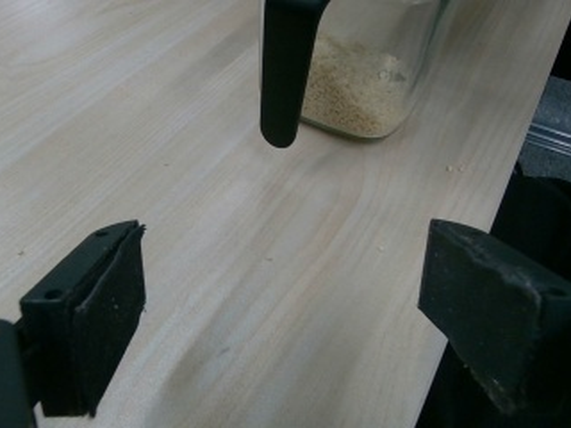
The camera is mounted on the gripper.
At what distance from the camera does the spot at pixel <389, 227> appear?
A) 3.8 inches
B) 6.2 inches
C) 10.1 inches
D) 2.4 inches
-> B
Determine whether the spot at pixel <318, 123> or the spot at pixel <391, 341> is closer to the camera.
A) the spot at pixel <318, 123>
B) the spot at pixel <391, 341>
-> B
Measure how far the spot at pixel <286, 366> and the spot at pixel <366, 411> are from each other.
A) 0.3 inches
B) 0.6 inches
C) 1.1 inches
D) 0.2 inches
-> C
Need depth of the spot at pixel <216, 25> from the camera.
A) 25.5 inches
B) 9.6 inches
C) 15.6 inches
-> B
